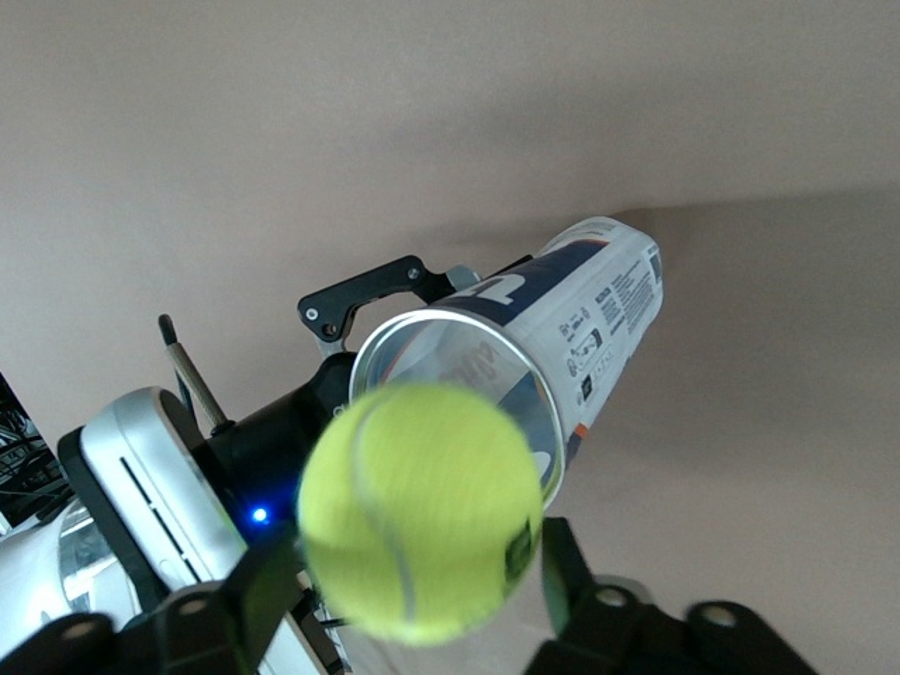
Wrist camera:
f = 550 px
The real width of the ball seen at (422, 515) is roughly 0.06 meters.
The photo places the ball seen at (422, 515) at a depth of 0.13 meters.
